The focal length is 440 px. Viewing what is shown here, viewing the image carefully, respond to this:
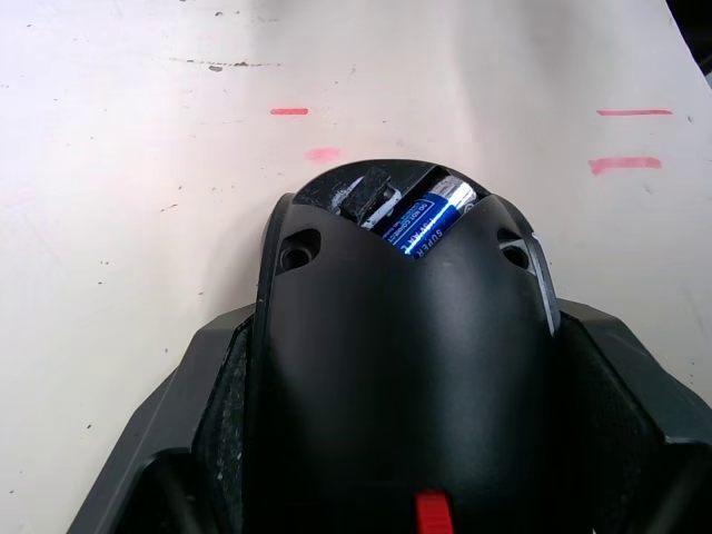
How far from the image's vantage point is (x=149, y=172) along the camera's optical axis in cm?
11.9

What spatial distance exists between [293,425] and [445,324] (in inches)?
1.20

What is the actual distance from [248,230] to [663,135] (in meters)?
0.12

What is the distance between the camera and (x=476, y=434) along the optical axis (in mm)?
70

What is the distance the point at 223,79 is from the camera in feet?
0.44

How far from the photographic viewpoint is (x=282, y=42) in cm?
14.2

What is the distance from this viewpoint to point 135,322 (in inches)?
3.93

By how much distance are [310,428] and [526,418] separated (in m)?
0.04

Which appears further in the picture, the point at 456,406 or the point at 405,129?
the point at 405,129

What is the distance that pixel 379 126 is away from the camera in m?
0.13

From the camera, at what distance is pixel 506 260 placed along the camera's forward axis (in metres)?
0.09

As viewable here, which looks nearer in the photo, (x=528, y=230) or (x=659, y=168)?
(x=528, y=230)

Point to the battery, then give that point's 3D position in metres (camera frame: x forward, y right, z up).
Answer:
(429, 220), at (0.090, 0.015, 0.010)

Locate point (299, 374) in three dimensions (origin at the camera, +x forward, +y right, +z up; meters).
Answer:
(0.072, -0.009, -0.017)

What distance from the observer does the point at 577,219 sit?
0.375ft

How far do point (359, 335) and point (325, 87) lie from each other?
0.09 m

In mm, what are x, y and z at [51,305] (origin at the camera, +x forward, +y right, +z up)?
(101, -71, -8)

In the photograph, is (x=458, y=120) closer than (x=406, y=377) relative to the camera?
No
